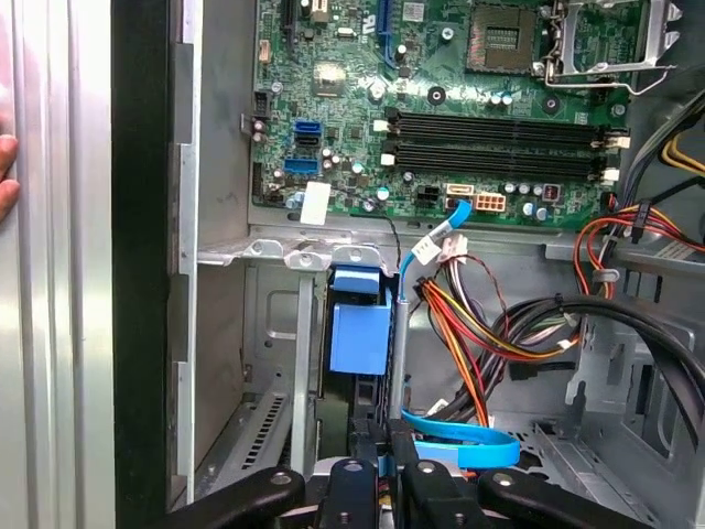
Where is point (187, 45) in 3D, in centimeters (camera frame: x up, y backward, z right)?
(7.3, -14.0, -5.4)

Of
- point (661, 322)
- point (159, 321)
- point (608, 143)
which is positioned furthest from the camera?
point (608, 143)

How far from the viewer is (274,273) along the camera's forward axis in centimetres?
31.5

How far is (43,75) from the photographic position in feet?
1.008

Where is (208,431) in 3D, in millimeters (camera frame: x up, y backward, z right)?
(-86, -232, -77)

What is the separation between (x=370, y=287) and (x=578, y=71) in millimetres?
228

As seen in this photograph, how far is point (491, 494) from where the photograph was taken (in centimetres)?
10.2

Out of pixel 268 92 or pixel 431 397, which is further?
pixel 431 397

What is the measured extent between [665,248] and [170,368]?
264mm

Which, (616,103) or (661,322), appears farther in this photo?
(616,103)

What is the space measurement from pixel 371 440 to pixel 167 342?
0.077 metres

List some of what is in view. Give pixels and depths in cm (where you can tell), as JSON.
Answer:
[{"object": "disk", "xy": [360, 331], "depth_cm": 16.1}, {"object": "blue cable", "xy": [462, 446]}]

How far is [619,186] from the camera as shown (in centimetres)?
28.6

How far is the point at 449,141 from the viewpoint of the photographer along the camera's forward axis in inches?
11.06

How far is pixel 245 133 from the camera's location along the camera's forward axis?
280mm

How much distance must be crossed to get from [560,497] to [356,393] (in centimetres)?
8.5

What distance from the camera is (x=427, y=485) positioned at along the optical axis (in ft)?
0.333

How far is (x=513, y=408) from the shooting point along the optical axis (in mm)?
324
